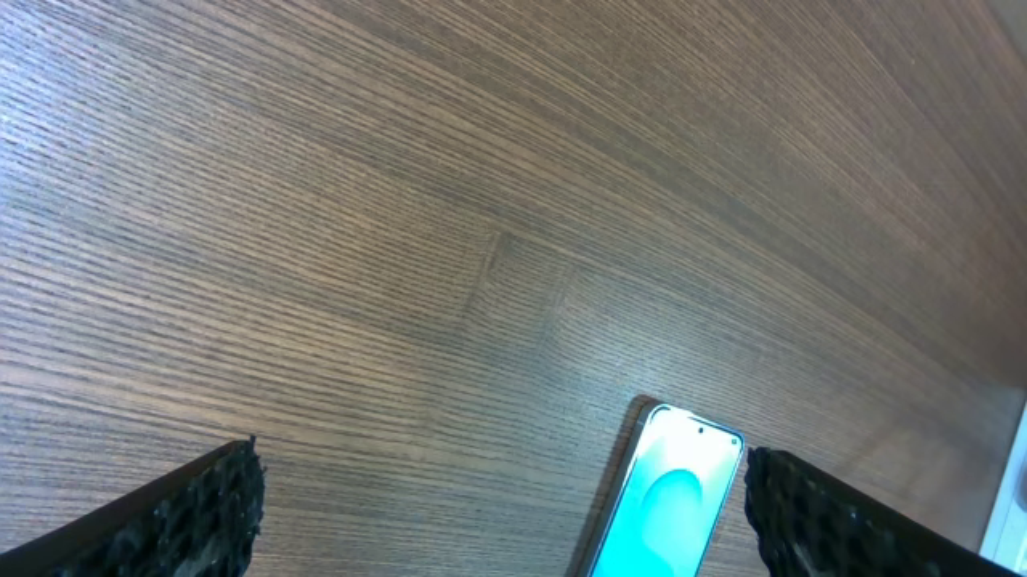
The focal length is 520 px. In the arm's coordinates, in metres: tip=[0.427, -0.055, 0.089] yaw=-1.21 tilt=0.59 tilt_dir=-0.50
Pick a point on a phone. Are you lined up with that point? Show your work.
Phone: at (676, 475)
Where the gripper would land: (380, 361)
Gap right in the picture ~ 0.139 m
Gap up in the picture ~ -0.068 m
Picture right, in the arm's axes = (cos(yaw), sin(yaw)) = (cos(-1.21), sin(-1.21)) = (0.353, -0.936)
Picture up, in the arm's axes = (-sin(yaw), cos(yaw)) = (0.936, 0.353)
Move = gap right * picture right + gap up * picture up = 0.139 * (0.353, -0.936) + (-0.068) * (0.936, 0.353) = (-0.015, -0.154) m
Goal = tip + move = (0.427, -0.055) + (-0.015, -0.154) = (0.412, -0.209) m
Distance to move = sqrt((-0.015)**2 + (-0.154)**2) = 0.155 m
Lined up (within 0.02 m)? 0.155 >= 0.02, so no
